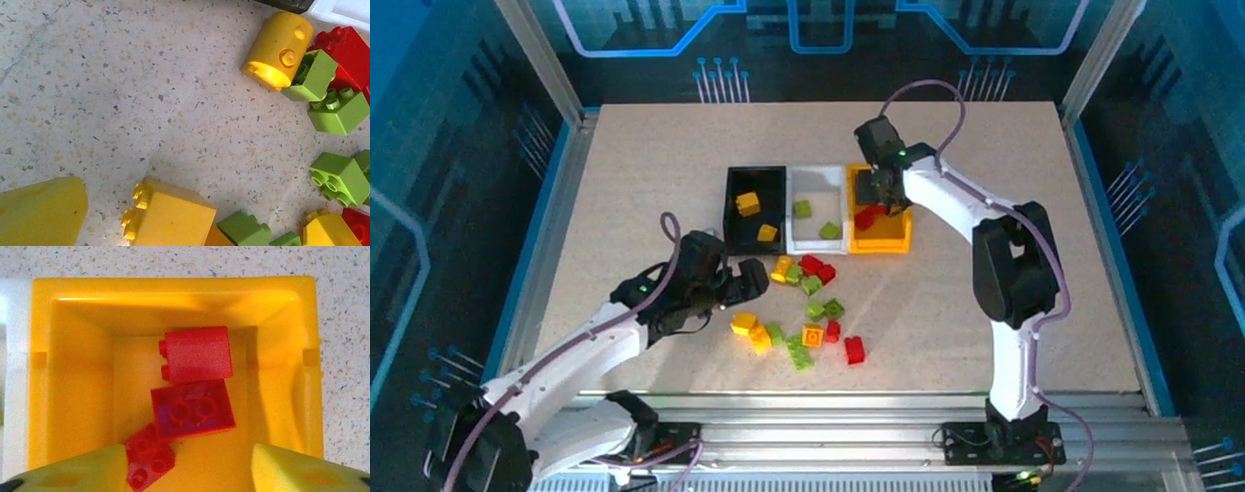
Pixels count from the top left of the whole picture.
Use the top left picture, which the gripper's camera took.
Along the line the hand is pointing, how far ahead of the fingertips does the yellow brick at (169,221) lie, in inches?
1.5 inches
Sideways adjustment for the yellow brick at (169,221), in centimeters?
Left: 3.2 centimeters
